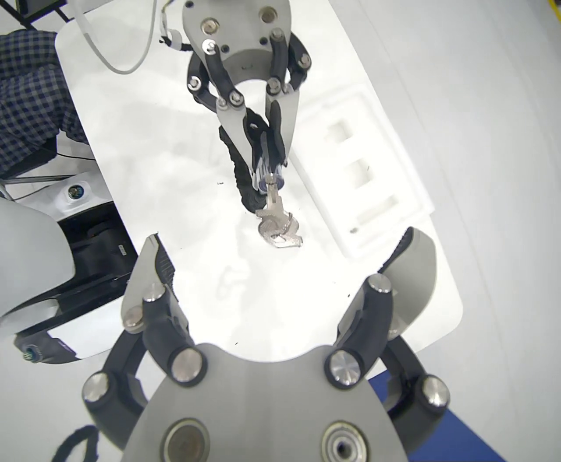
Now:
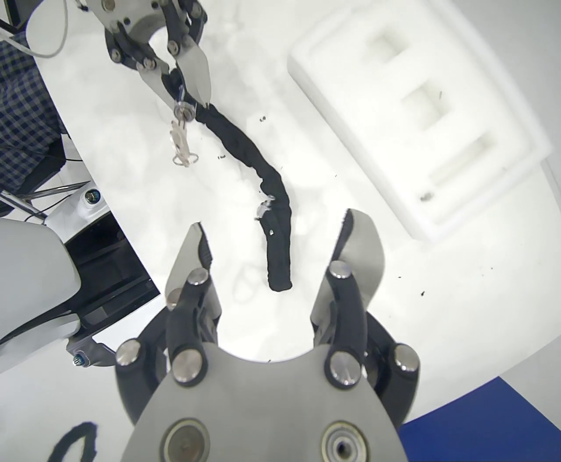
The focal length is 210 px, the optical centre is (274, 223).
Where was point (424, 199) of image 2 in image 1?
[352, 231]
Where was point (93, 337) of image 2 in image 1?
[48, 331]
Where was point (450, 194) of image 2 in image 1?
[368, 230]
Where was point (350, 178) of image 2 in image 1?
[308, 211]
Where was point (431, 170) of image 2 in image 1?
[358, 214]
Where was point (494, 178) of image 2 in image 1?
[396, 223]
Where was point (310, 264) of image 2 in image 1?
[274, 269]
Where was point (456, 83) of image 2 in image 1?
[379, 162]
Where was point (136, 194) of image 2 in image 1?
[143, 201]
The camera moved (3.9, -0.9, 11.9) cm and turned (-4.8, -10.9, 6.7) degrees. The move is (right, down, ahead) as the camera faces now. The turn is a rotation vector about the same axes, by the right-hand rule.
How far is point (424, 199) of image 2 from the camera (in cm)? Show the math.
Same point in image 1: (352, 231)
Lens distortion: too large to triangulate
Estimated depth ≈ 25.9 cm
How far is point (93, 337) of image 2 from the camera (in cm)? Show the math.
Same point in image 1: (48, 331)
Lens distortion: too large to triangulate
Estimated depth ≈ 65.0 cm
